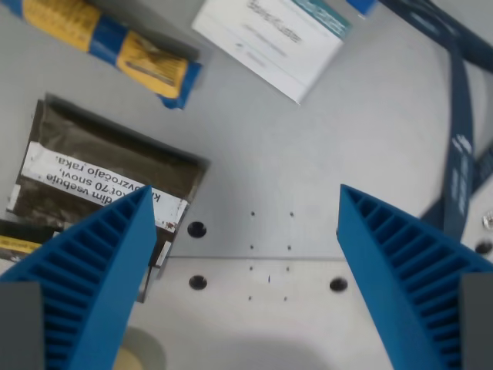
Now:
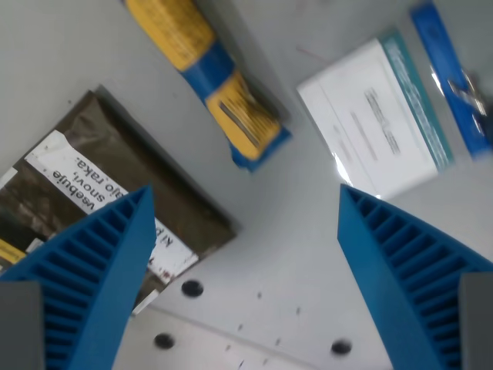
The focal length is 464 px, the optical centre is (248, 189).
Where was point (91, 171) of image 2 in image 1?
[71, 163]
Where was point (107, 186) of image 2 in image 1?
[89, 171]
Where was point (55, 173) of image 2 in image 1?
[47, 176]
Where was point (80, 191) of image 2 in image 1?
[72, 183]
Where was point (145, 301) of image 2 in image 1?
[163, 253]
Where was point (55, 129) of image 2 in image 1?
[30, 141]
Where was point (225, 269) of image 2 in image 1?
[213, 202]
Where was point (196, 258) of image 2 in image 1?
[185, 202]
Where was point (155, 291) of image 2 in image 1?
[167, 242]
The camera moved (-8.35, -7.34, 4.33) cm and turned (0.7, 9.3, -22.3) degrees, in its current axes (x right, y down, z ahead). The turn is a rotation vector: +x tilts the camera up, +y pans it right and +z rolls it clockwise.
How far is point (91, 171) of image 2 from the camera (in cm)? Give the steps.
In image 1: (71, 163)
Lens distortion: small
Corrected for the turn = (71, 163) rotated by (-0.7, -9.3, 22.3) degrees = (5, 81)
Shift in y = 81 - 171 = -90 px
Pixels from centre = 81 - 189 = -108 px
Depth = (focal length * move down - pixels from centre * move ahead) / shift = (464 * (-7.34) - (-108) * 4.33) / (-90) = (-3405.76 - (-467.64)) / (-90) = -2938.12 / (-90) = 32.6 cm
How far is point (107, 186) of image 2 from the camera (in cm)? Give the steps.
In image 1: (89, 171)
Lens distortion: small
Corrected for the turn = (89, 171) rotated by (-0.7, -9.3, 22.3) degrees = (21, 97)
Shift in y = 97 - 186 = -89 px
Pixels from centre = 97 - 189 = -92 px
Depth = (focal length * move down - pixels from centre * move ahead) / shift = (464 * (-7.34) - (-92) * 4.33) / (-89) = (-3405.76 - (-398.36)) / (-89) = -3007.4 / (-89) = 33.8 cm
